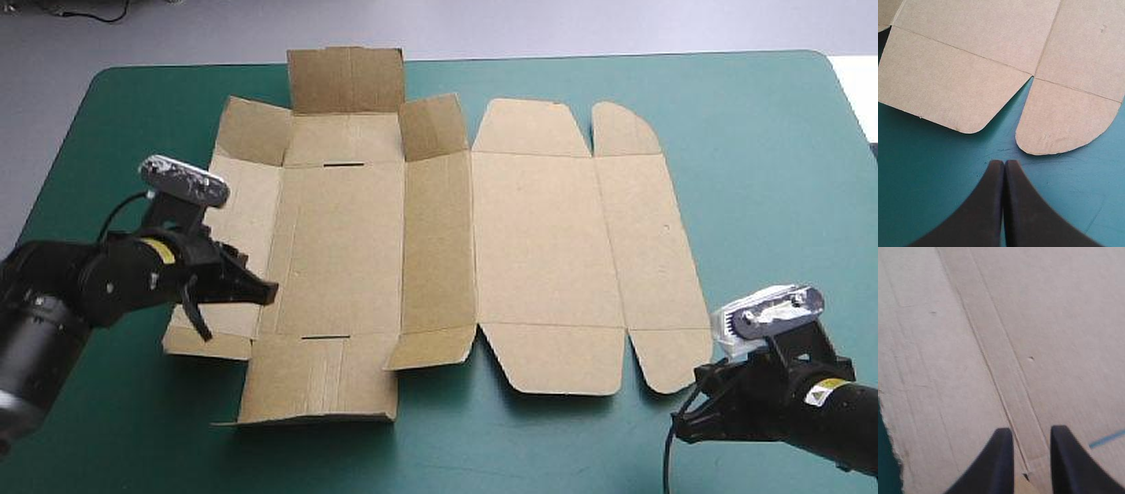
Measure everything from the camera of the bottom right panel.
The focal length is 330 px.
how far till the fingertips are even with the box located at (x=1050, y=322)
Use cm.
Around 20.8 centimeters to go.
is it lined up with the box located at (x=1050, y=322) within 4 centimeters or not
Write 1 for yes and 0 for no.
1
